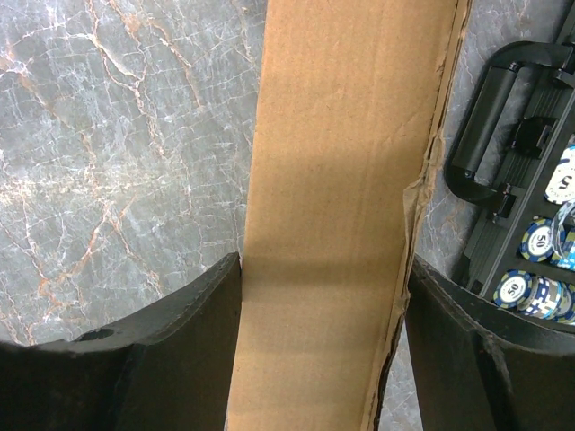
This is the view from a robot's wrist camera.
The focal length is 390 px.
[request] Do you know how far the fingertips are from the poker chip at [512, 291], in millimetres?
[reply] Approximately 270 mm.
[request] Is the cardboard at [358, 56] still farther away than 20 mm along the line the tool tip is pointing?
[reply] Yes.
[request] Relative to the TCP, is the cardboard at [358, 56] off to the right?
[reply] Yes.
